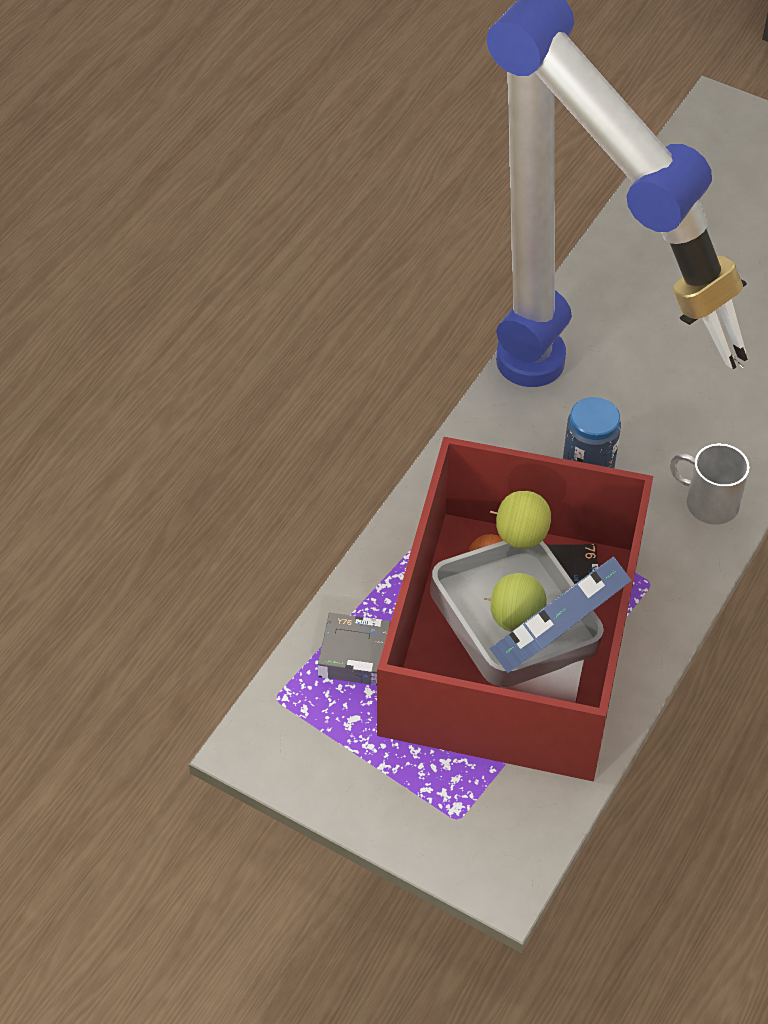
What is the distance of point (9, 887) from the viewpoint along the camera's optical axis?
320.1 centimetres

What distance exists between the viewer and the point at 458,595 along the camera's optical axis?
2698 mm

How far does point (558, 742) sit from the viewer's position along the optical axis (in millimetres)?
2568

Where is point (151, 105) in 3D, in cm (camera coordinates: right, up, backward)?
(-51.7, 90.3, -434.1)

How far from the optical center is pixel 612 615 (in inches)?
109.62

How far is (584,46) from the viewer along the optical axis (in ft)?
14.660

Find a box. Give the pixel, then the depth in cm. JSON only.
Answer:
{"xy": [560, 615], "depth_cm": 251.3}

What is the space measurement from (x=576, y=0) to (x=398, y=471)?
1.462 metres

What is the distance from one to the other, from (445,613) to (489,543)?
0.159m

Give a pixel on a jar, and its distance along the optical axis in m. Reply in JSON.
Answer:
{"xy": [593, 432], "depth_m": 2.828}

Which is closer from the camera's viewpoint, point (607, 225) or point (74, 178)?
point (607, 225)

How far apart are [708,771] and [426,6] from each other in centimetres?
207.5

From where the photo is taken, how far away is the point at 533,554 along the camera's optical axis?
2757 millimetres

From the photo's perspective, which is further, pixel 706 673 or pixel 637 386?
pixel 706 673

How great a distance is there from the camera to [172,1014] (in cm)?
307.1

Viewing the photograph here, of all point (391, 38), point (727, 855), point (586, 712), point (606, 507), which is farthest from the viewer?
point (391, 38)

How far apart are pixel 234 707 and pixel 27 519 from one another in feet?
3.586

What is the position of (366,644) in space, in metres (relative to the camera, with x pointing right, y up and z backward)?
(-0.024, -0.184, -2.714)

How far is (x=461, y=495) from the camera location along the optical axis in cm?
284.6
